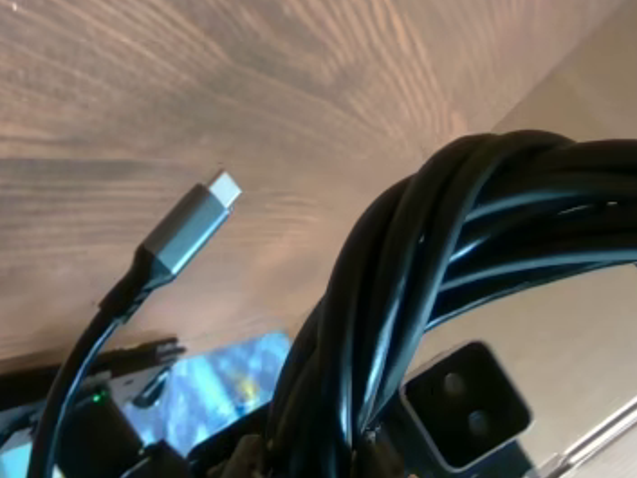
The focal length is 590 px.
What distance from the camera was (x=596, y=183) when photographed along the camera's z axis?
8.5cm

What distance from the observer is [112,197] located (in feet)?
1.104

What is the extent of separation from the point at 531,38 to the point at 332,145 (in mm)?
323

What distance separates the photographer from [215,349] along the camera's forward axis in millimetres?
759

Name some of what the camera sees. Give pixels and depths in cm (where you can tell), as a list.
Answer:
- grey silver-tipped plug (201,224)
- coil (553,224): 8.9 cm

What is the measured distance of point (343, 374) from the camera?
0.080 metres

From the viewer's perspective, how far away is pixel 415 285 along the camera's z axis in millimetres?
82

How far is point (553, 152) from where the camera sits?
0.089 metres

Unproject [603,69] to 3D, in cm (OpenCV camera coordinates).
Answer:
(41.7, -24.8, 86.1)

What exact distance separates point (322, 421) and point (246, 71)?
11.16 inches

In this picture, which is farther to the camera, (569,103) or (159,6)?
(569,103)

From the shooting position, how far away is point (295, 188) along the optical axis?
523mm

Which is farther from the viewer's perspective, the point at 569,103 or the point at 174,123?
the point at 569,103

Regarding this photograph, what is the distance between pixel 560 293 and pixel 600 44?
371 millimetres

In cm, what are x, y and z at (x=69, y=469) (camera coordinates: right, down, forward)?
(-18.3, 17.0, 42.4)

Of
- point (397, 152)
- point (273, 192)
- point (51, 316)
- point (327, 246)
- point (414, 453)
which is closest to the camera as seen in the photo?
point (414, 453)

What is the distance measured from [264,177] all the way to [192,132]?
12.2 cm

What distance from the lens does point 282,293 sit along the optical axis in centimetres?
78.5
